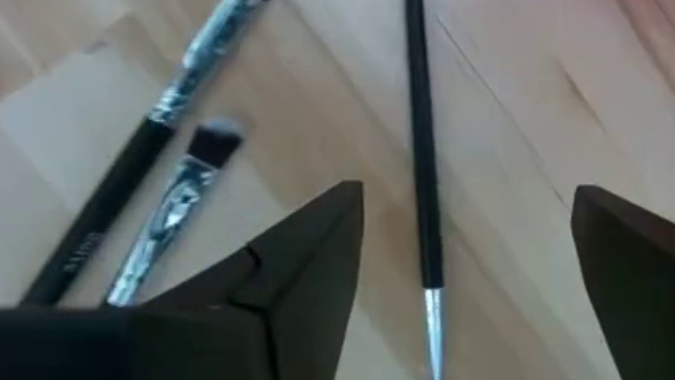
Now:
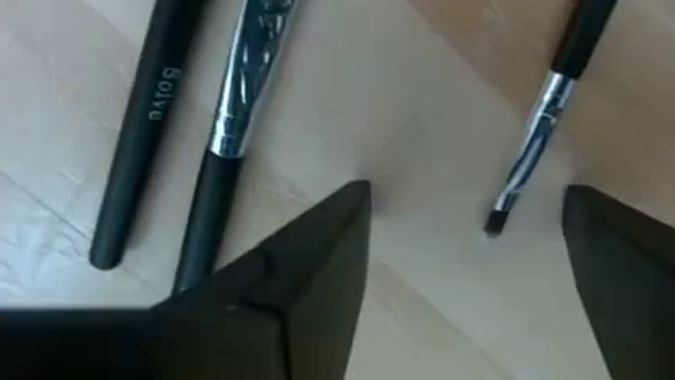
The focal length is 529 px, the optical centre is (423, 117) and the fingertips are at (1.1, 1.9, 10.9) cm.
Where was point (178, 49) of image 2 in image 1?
[105, 220]
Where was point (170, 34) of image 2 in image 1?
[102, 209]
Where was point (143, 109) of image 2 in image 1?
[61, 261]
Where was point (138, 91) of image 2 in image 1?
[62, 247]
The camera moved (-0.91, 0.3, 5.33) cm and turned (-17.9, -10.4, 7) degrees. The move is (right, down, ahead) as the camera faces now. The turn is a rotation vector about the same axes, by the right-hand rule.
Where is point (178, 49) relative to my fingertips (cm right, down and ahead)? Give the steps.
In image 1: (105, 220)
Lens distortion: small
With the camera's turn undone = (105, 220) rotated by (17.9, 10.4, -7) degrees = (232, 80)
Parallax in x = 232 - 178 = 54 px
Pixels from centre = 232 - 423 = -191 px
Depth = (focal length * move right - pixels from centre * move ahead) / parallax = (529 * (-0.91) - (-191) * 5.33) / 54 = (-481.39 - (-1018.03)) / 54 = 536.64 / 54 = 9.9 cm
Right of the camera = (x - centre x) * depth / focal length = (178 - 423) * 9.9 / 529 = -4.6 cm
Down from the camera = (y - centre y) * depth / focal length = (49 - 117) * 9.9 / 529 = -1.3 cm
Offset = (right, down, depth) - fingertips = (-4.6, -1.3, 9.9) - (1.1, 1.9, 10.9) = (-5.7, -3.2, -1.0) cm
Is that point where the fingertips would close? no
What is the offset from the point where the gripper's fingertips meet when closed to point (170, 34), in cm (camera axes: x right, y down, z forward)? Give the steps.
In image 1: (102, 209)
Lens distortion: small
With the camera's turn undone = (102, 209) rotated by (17.9, 10.4, -7) degrees = (228, 71)
Parallax in x = 228 - 170 = 58 px
Pixels from centre = 228 - 423 = -195 px
Depth = (focal length * move right - pixels from centre * move ahead) / parallax = (529 * (-0.91) - (-195) * 5.33) / 58 = (-481.39 - (-1039.35)) / 58 = 557.96 / 58 = 9.6 cm
Right of the camera = (x - centre x) * depth / focal length = (170 - 423) * 9.6 / 529 = -4.6 cm
Down from the camera = (y - centre y) * depth / focal length = (34 - 117) * 9.6 / 529 = -1.5 cm
Offset = (right, down, depth) - fingertips = (-4.6, -1.5, 9.6) - (1.1, 1.9, 10.9) = (-5.7, -3.4, -1.3) cm
Is that point where the fingertips would close? no
